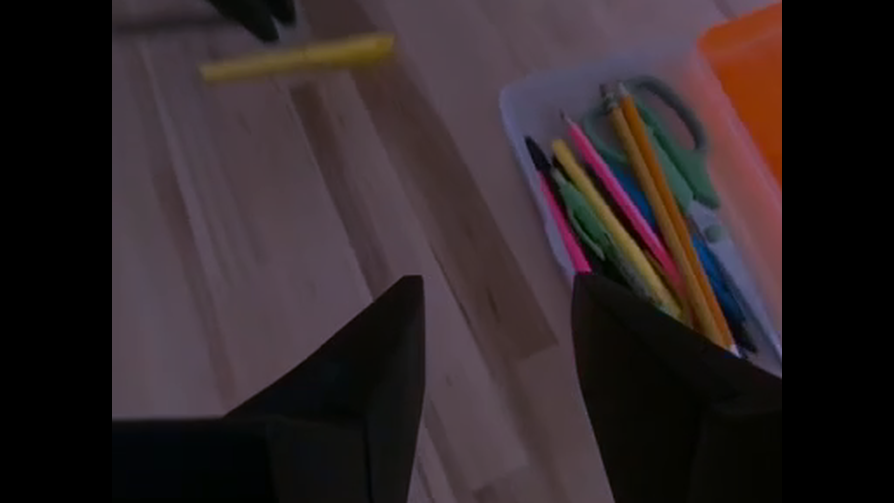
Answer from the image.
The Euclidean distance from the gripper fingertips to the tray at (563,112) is 27.7 centimetres.
